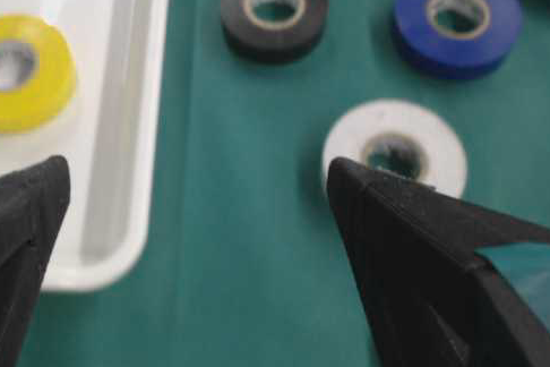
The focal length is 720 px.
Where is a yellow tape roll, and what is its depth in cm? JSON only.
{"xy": [10, 71], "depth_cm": 44.1}
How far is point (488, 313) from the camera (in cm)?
9.2
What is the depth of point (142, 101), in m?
0.393
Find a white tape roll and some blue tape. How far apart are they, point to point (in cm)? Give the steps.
White tape roll: pixel (395, 135), depth ≈ 40.1 cm
Blue tape: pixel (463, 56), depth ≈ 42.1 cm
Difference across the image ≈ 6.5 cm
Depth difference = 42.1 - 40.1 = 2.0 cm
Distance = √(difference across the image² + depth difference²) = √(6.5² + 2.0²) = 6.8 cm
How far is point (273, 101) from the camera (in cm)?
43.4
